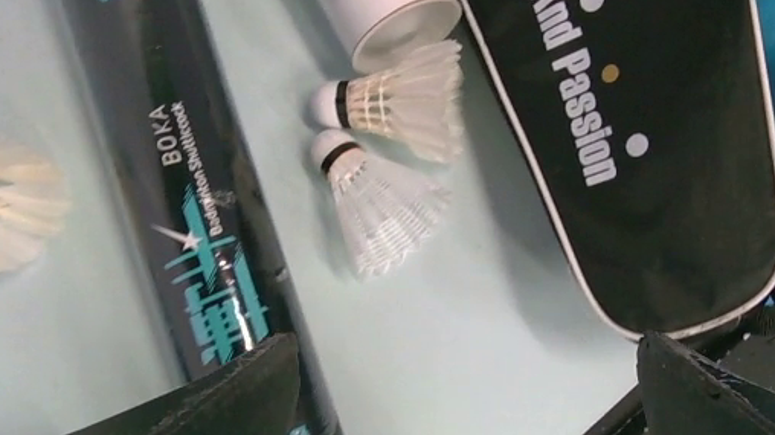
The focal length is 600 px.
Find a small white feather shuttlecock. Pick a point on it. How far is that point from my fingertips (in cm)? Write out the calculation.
Where the fingertips would meet: at (467, 351), depth ≈ 14.9 cm
Small white feather shuttlecock: at (23, 188), depth ≈ 31.5 cm
Ahead = object depth − fingertip depth = 31.5 − 14.9 = 16.6 cm
Right of the fingertips ≈ -23.9 cm
Down from the fingertips ≈ -6.7 cm
Total distance = √(ahead² + right² + down²) = √(16.6² + (-23.9)² + (-6.7)²) = 29.9 cm
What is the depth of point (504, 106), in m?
0.31
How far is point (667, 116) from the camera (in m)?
0.28
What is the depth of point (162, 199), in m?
0.27
